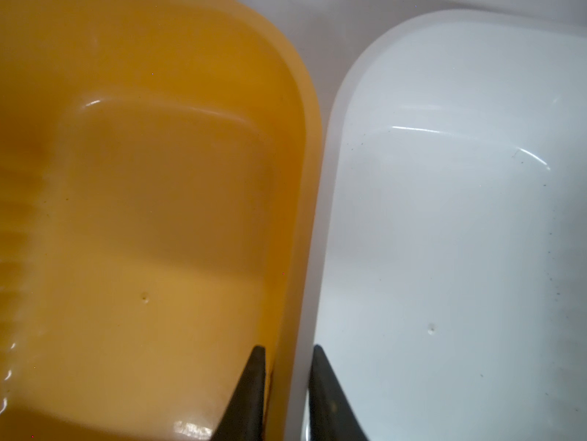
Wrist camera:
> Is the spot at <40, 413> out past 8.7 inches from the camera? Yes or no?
No.
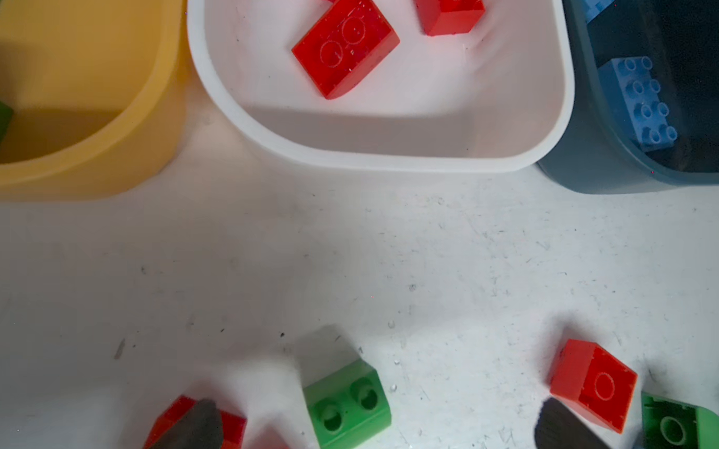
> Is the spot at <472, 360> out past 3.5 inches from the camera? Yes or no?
Yes.
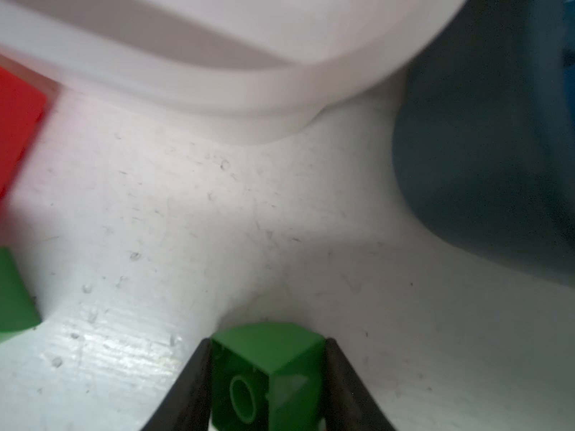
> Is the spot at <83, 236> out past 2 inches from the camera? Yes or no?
Yes.
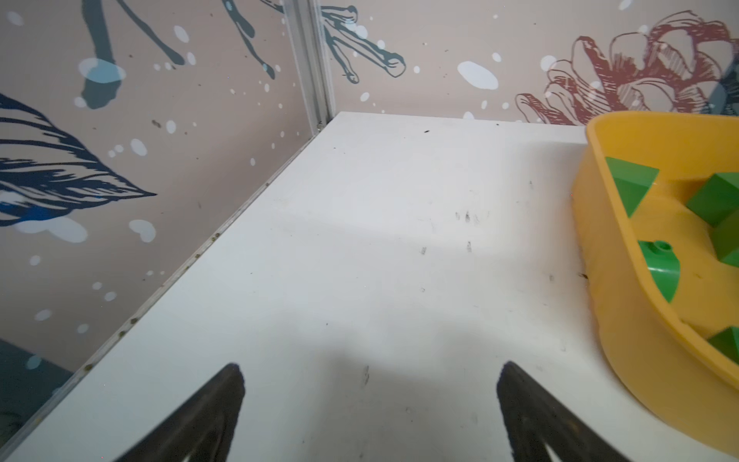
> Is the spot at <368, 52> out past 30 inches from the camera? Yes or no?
No.
